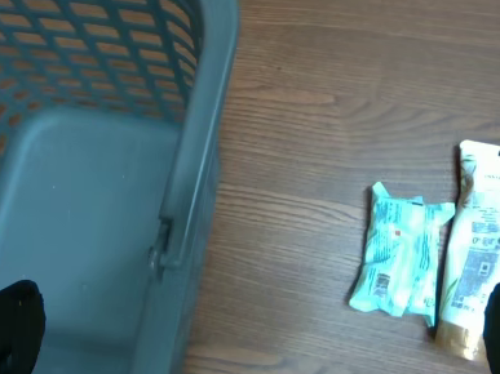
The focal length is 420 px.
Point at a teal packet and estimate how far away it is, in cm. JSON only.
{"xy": [399, 271], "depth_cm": 40.0}
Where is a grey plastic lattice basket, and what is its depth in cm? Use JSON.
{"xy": [40, 35], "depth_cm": 32.0}
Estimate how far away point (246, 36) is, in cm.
50.8
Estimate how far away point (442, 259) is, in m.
0.413
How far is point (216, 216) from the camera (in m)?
0.455
